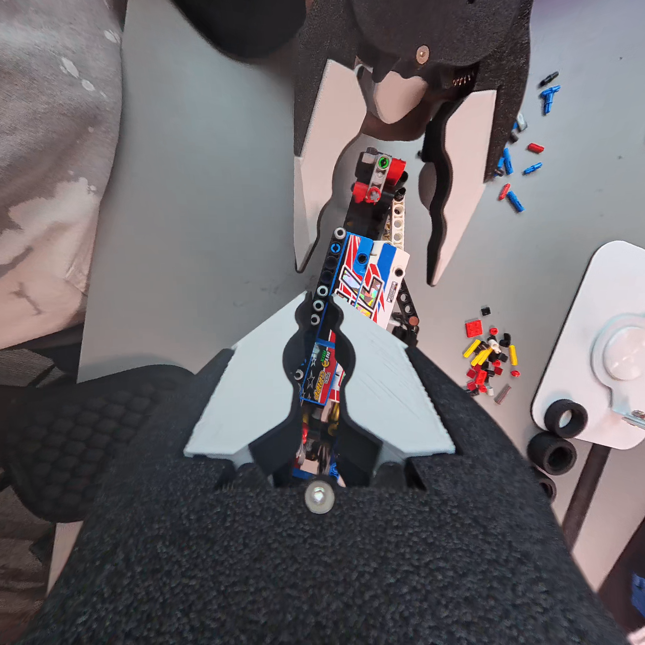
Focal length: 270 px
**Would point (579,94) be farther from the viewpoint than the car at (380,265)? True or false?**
True

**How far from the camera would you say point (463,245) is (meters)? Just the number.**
0.280

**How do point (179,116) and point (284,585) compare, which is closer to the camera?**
point (284,585)

